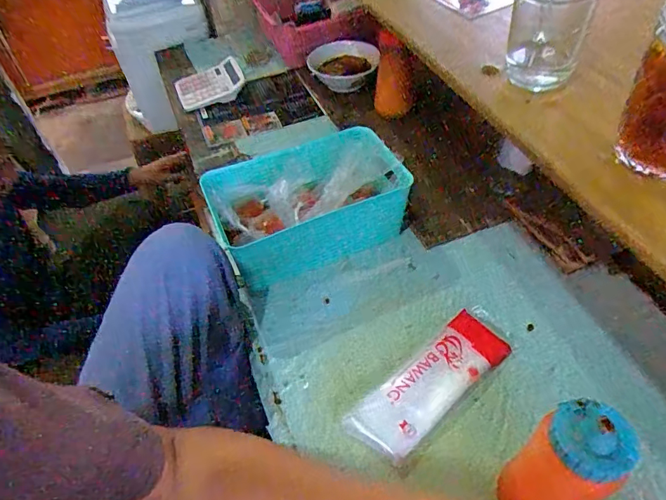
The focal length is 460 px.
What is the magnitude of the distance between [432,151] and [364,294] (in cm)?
24.5

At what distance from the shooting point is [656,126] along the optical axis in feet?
1.14

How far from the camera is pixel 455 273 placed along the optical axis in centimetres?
68.3

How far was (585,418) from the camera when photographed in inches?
14.10

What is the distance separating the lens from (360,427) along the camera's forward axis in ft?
1.74

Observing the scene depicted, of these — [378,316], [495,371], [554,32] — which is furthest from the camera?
[378,316]

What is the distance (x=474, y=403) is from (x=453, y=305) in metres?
0.14

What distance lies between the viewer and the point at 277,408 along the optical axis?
1.814 ft

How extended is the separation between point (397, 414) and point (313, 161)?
37.7 centimetres

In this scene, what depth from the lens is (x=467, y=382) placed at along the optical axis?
22.27 inches

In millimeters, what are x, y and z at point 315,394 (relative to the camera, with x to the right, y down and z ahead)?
(-21, 176, 563)

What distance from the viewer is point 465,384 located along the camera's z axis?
564mm

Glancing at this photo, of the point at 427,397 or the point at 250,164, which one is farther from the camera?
the point at 250,164

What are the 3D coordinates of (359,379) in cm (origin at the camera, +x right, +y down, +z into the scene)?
(3.3, 16.0, 57.4)

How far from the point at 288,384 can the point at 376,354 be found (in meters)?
0.12

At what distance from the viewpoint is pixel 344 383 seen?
570 millimetres

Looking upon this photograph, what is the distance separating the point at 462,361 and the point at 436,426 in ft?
0.29

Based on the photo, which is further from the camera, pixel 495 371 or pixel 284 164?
pixel 284 164

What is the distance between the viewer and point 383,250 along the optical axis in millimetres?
709

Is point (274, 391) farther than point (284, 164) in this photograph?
No

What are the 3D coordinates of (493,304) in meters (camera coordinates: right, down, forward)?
(0.226, 0.077, 0.649)

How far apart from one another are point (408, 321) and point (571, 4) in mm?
418

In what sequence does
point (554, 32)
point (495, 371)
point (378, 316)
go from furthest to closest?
1. point (378, 316)
2. point (495, 371)
3. point (554, 32)
